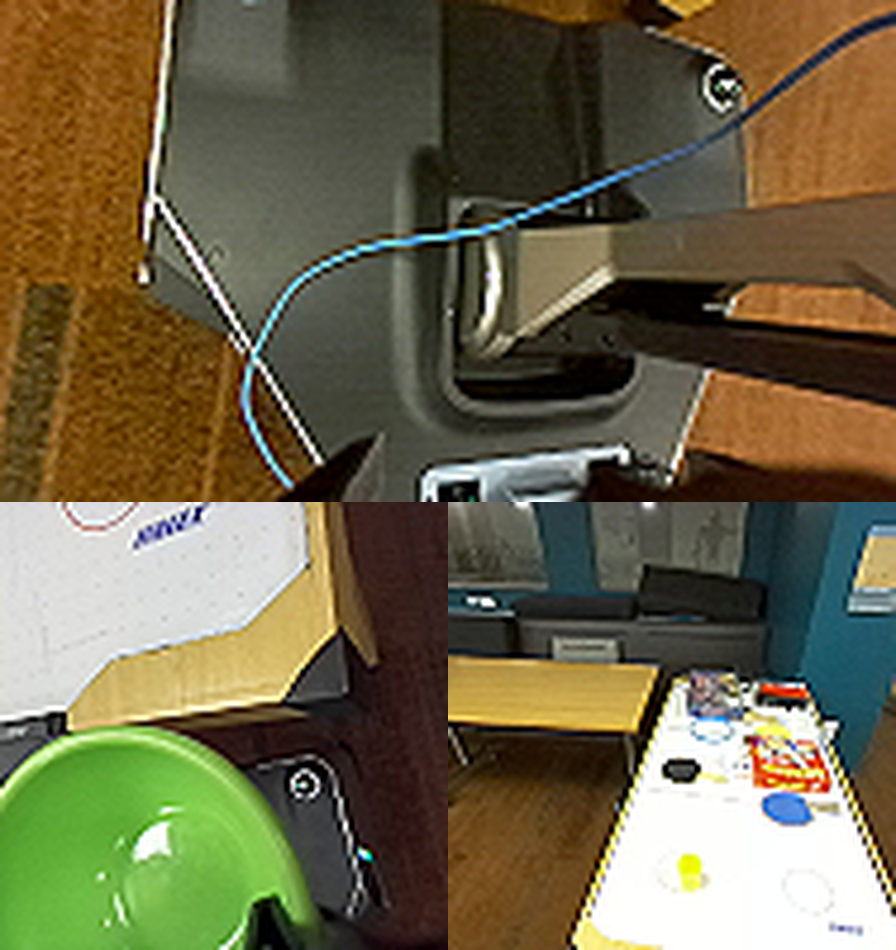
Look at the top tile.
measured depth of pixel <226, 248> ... 36.1 centimeters.
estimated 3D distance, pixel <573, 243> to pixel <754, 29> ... 102.4 centimeters.
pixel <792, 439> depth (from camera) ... 106.5 centimeters.
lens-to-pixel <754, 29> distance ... 101.4 centimeters.
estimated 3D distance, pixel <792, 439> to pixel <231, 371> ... 115.4 centimeters.
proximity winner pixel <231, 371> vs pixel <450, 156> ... Pixel <450, 156>.
